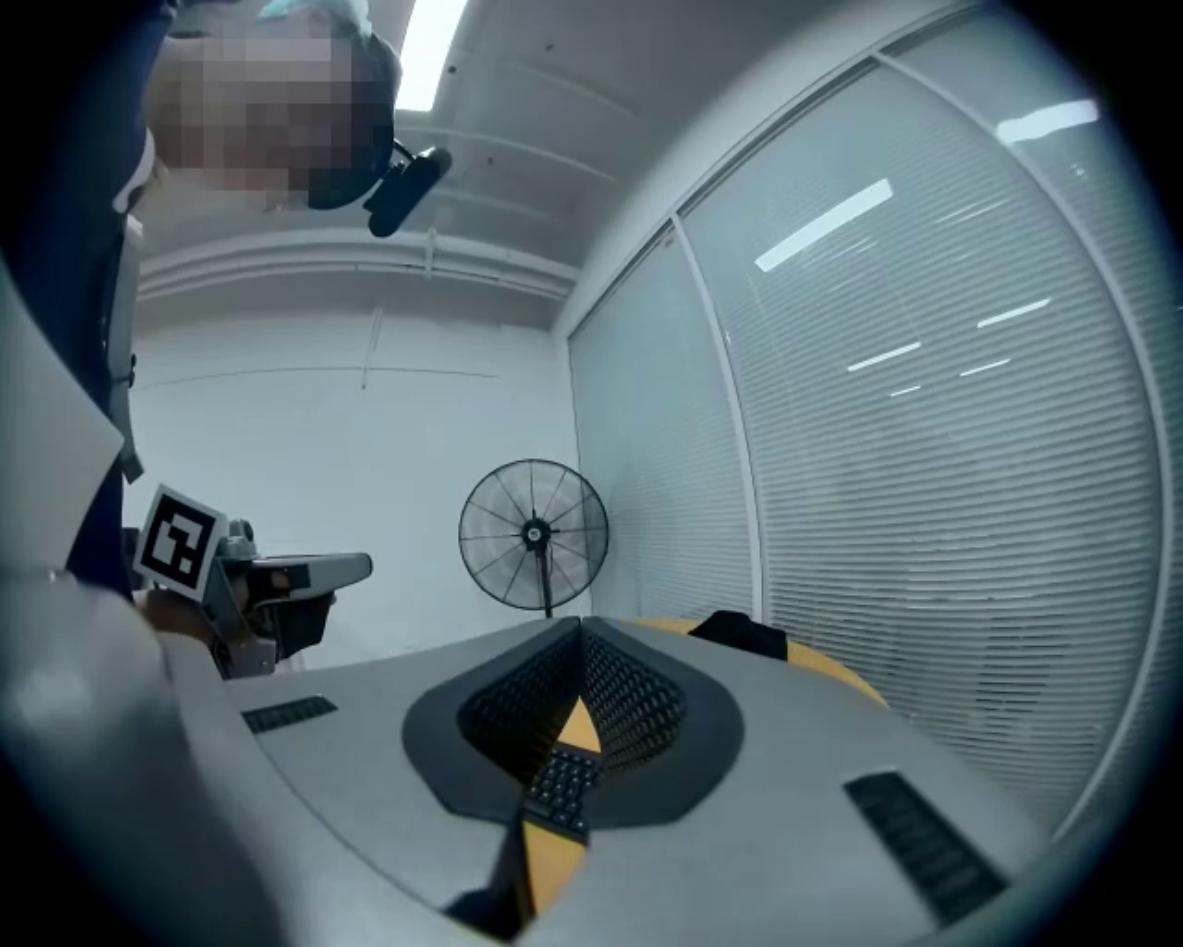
- Before the grasp: does the fan at pixel (531, 520) fit within a 1.8 metres grip aperture? Yes or no?
- yes
